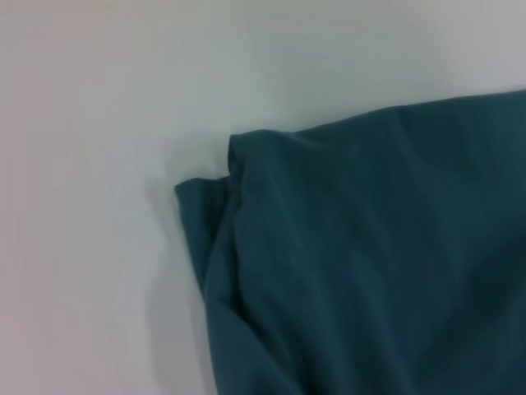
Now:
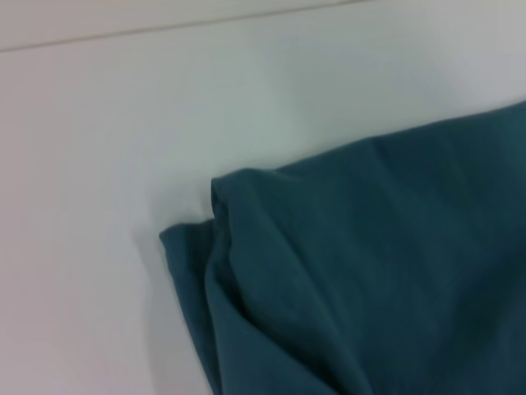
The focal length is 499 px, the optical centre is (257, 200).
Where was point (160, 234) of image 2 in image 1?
[175, 188]
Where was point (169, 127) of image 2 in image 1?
[186, 81]
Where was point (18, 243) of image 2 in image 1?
[27, 187]
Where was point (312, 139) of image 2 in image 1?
[331, 106]
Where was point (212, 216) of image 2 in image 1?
[227, 174]
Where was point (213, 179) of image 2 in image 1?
[232, 136]
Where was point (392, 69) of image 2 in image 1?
[413, 42]
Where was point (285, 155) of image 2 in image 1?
[303, 119]
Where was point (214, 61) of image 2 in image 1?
[235, 17]
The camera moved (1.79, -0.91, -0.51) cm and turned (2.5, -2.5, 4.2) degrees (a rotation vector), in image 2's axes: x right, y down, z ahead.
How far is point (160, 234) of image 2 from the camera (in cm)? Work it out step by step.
In image 1: (175, 188)
Lens distortion: small
Corrected for the turn = (175, 188) rotated by (-2.5, 2.5, -4.2) degrees = (197, 215)
Shift in x = 197 - 160 = 37 px
Pixels from centre = 197 - 257 = -60 px
Depth = (focal length · move right - pixels from centre · move ahead) / shift = (499 · 1.79 - (-60) · (-0.51)) / 37 = (893.21 - 30.6) / 37 = 862.61 / 37 = 23.3 cm
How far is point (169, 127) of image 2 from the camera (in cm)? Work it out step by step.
In image 1: (186, 81)
Lens distortion: small
Corrected for the turn = (186, 81) rotated by (-2.5, 2.5, -4.2) degrees = (201, 109)
Shift in x = 201 - 169 = 32 px
Pixels from centre = 201 - 257 = -56 px
Depth = (focal length · move right - pixels from centre · move ahead) / shift = (499 · 1.79 - (-56) · (-0.51)) / 32 = (893.21 - 28.56) / 32 = 864.65 / 32 = 27.0 cm
